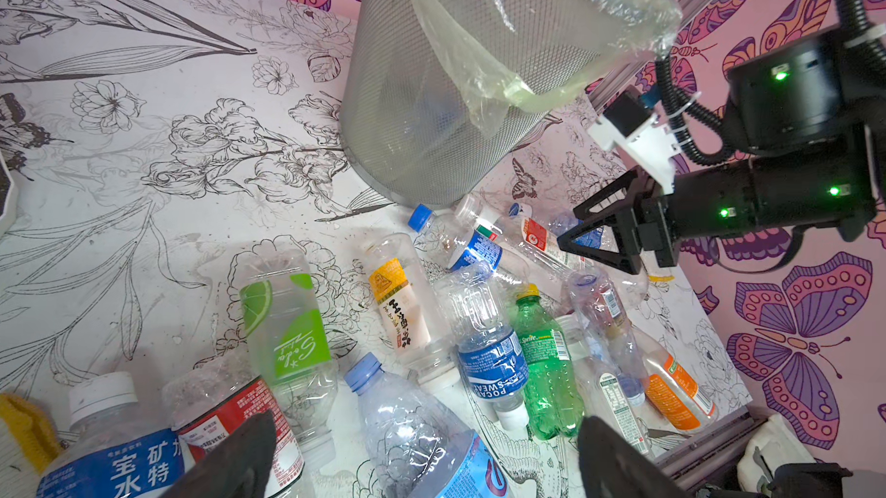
Operator: To make 'the white cap seen at (108, 391) is ___ the camera than the green bottle seen at (552, 397)' false, which would you put in the blank, farther from or closer to?
Robot: farther from
Operator: Measuring horizontal pixel position from the image's left edge, is the white cap seen at (108, 391) farther from that edge than the green bottle seen at (552, 397)?
Robot: no
Operator: Suppose the white cap seen at (108, 391) is rotated so it points at the green bottle seen at (552, 397). Does it then point right or left in the camera's view?
Robot: right
